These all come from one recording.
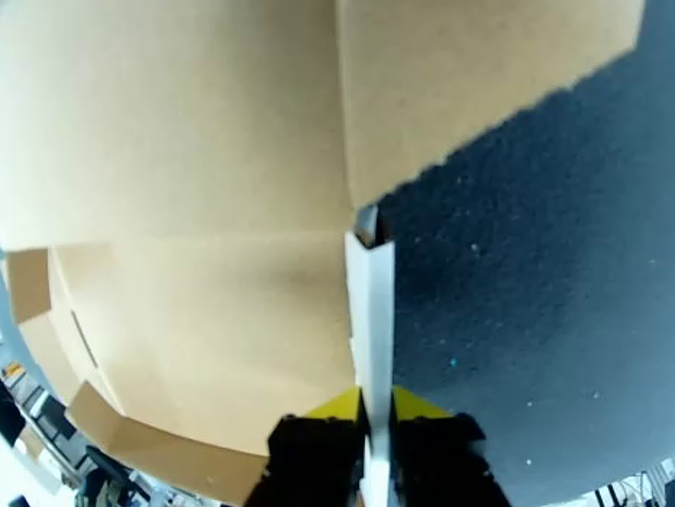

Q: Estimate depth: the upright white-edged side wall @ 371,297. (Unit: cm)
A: 6.6 cm
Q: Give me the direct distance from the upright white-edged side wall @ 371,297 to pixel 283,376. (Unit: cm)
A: 7.2 cm
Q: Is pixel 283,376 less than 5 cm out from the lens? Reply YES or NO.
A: NO
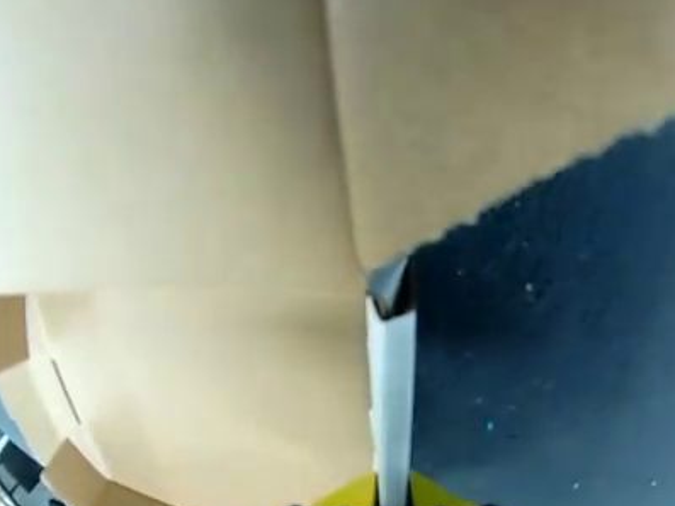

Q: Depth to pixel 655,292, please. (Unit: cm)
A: 7.0 cm
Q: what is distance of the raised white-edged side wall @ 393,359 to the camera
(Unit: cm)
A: 6.3 cm
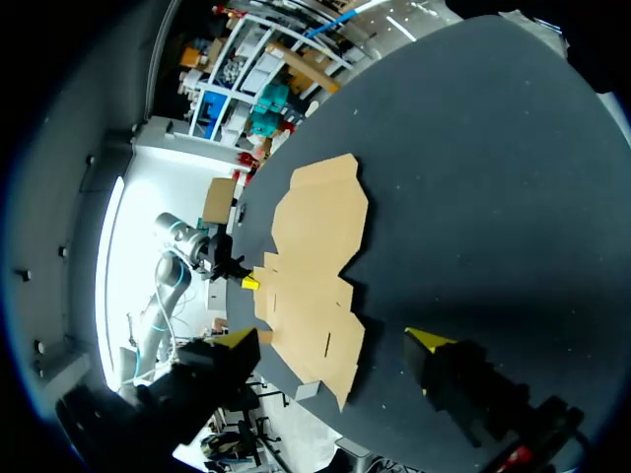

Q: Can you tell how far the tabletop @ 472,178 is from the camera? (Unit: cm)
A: 16.1 cm
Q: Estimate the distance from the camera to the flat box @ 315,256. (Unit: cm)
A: 34.4 cm
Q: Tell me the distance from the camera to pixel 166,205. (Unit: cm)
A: 247.5 cm
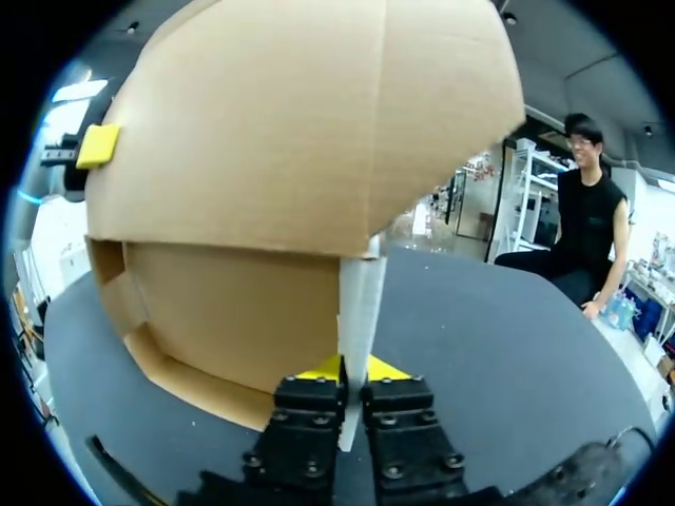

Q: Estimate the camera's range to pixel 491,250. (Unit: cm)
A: 283.6 cm
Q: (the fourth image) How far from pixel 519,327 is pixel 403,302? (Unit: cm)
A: 18.8 cm
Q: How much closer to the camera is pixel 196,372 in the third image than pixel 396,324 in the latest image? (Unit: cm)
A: 20.3 cm
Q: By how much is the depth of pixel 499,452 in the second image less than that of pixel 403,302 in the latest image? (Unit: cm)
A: 21.4 cm
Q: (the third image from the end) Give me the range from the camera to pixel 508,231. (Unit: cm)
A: 8.0 cm
